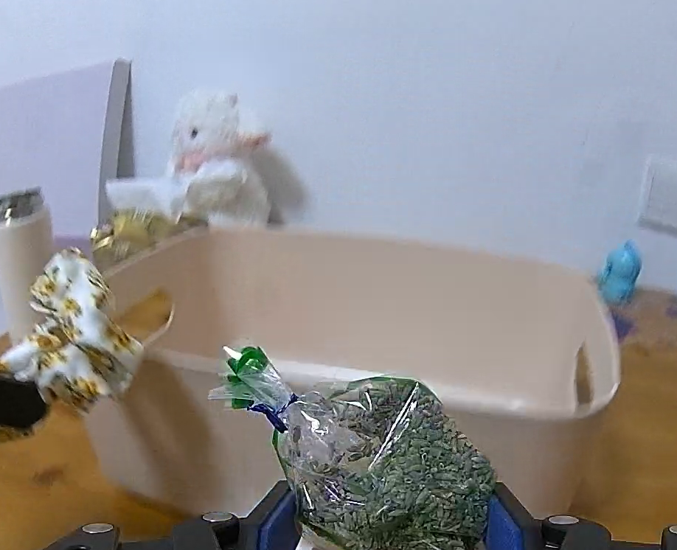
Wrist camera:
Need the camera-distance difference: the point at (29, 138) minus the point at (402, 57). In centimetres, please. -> 17.7cm
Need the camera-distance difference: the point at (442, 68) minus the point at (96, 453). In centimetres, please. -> 38.4cm
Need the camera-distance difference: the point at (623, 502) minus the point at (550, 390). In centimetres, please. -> -6.3cm
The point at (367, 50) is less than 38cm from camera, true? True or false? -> False
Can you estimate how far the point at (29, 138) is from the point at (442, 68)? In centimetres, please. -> 71.0cm
